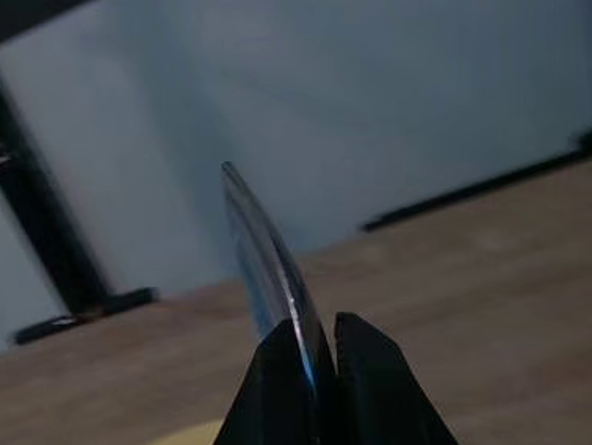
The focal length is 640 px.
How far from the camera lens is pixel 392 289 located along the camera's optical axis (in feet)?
1.36

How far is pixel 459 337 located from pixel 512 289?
4.9 cm

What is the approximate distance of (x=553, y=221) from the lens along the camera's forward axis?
1.393 feet

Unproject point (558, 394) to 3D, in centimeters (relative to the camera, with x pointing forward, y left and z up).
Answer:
(28.3, -11.4, -7.5)

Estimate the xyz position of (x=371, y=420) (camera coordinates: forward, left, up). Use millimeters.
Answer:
(75, -9, -24)

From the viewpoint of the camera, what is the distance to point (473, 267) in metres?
0.40

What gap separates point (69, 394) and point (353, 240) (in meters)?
0.25

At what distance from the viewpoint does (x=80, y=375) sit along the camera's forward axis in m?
0.46

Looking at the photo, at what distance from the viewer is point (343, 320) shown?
0.312 ft

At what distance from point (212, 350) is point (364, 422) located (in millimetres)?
367

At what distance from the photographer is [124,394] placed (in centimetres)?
41.6

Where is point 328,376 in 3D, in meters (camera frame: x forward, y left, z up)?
(0.088, -0.004, -0.022)

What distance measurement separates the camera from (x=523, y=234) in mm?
422

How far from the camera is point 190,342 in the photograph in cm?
45.3

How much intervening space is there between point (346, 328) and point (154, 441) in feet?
0.96

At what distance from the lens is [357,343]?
0.09m
